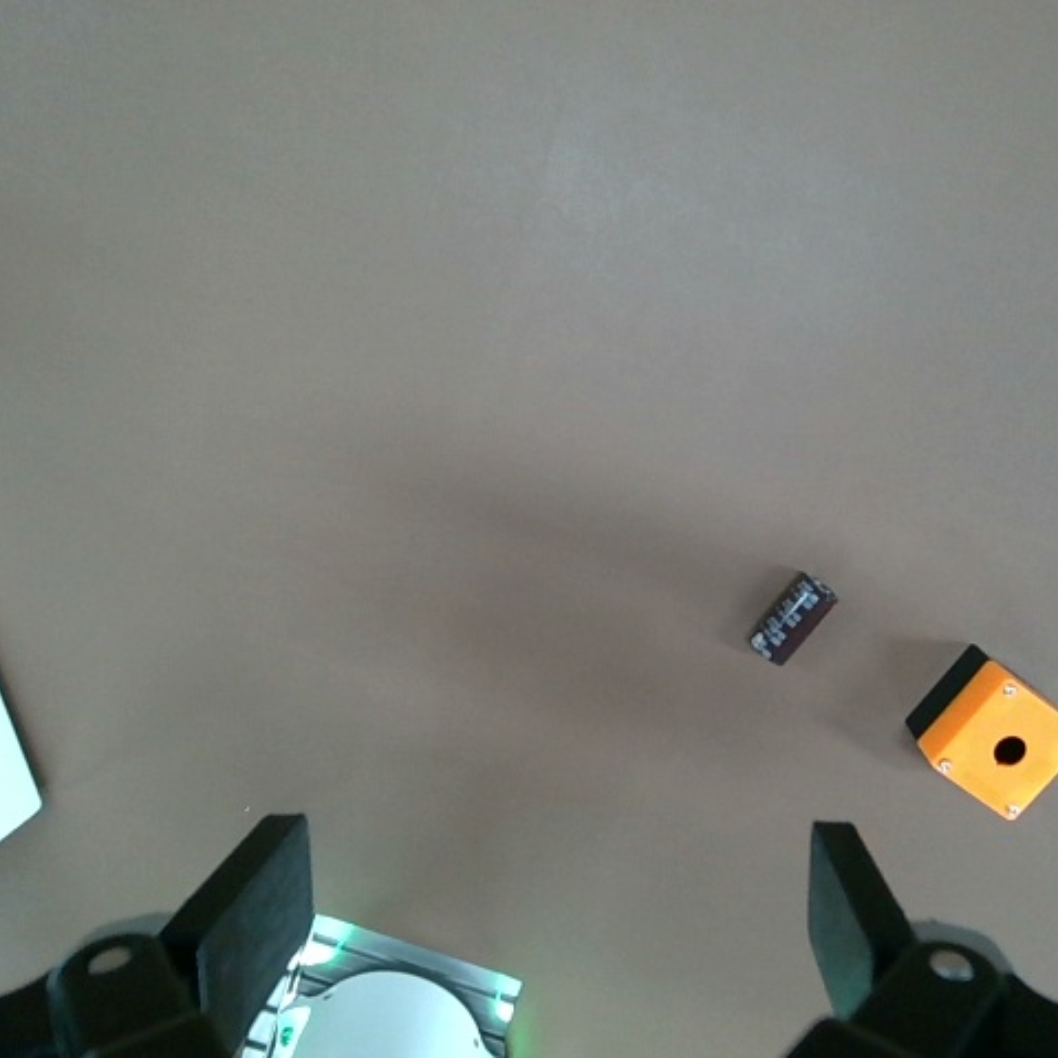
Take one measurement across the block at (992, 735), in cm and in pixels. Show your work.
Real size ~ 8.0 cm
Opposite edges: (954, 784), (1031, 687)
Size in the image = sqrt((1031 - 954)**2 + (784 - 687)**2) = 124 px
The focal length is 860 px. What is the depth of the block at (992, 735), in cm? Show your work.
Distance = focal length * real size / size in the image = 860 * 8.0 / 124 = 55.5 cm
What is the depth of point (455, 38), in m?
0.520
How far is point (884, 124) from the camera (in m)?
0.524
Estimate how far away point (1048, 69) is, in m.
0.514
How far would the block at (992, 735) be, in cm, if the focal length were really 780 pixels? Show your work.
Distance = focal length * real size / size in the image = 780 * 8.0 / 124 = 50.3 cm
